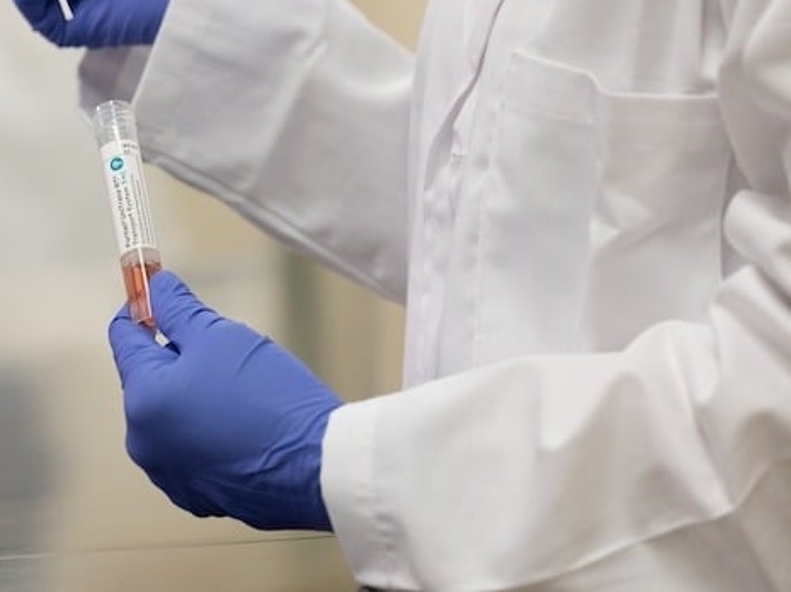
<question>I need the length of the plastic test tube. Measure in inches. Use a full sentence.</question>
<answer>Judging from the image, the plastic test tube is about 3.6 inches long.</answer>
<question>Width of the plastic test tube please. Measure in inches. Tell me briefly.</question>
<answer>Edge to edge, the plastic test tube spans 0.6 inches.</answer>
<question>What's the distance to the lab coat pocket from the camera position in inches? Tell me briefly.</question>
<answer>The lab coat pocket sits 35.0 inches from the camera.</answer>
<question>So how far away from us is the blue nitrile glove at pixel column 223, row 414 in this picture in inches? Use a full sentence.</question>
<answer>The blue nitrile glove at pixel column 223, row 414 has a depth from the camera of 33.7 inches.</answer>
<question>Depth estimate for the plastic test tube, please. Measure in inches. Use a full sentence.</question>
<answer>From where the picture was taken, the plastic test tube is about 36.3 inches away.</answer>
